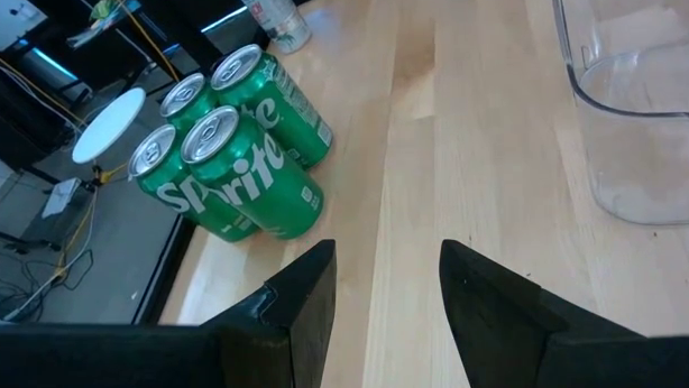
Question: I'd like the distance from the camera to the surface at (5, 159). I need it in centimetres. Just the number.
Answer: 338.2

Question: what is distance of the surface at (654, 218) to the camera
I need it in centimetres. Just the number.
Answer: 20.8

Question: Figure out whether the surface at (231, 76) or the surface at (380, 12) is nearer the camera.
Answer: surface at (231, 76)

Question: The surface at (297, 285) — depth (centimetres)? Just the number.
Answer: 7.5

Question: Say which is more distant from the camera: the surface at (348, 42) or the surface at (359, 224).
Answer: surface at (348, 42)

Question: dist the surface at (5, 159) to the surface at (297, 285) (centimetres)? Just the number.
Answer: 459.6

